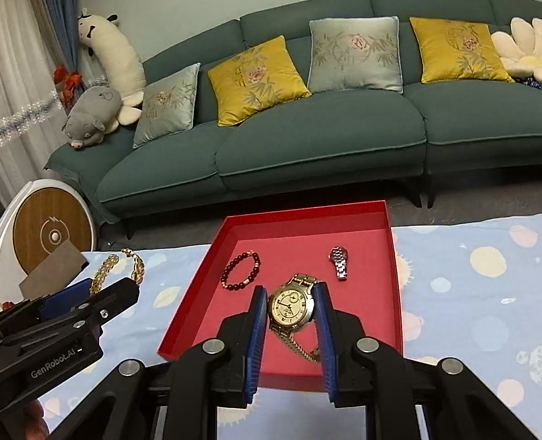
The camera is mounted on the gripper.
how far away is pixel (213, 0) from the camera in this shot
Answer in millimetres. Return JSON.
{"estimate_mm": 1266}
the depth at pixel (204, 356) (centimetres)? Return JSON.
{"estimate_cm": 7.4}
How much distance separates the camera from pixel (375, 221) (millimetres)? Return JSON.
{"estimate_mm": 373}
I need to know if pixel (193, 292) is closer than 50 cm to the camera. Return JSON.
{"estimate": true}
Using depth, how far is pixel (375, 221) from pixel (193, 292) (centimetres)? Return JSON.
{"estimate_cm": 26.1}
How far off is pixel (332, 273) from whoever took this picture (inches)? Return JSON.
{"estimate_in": 13.6}
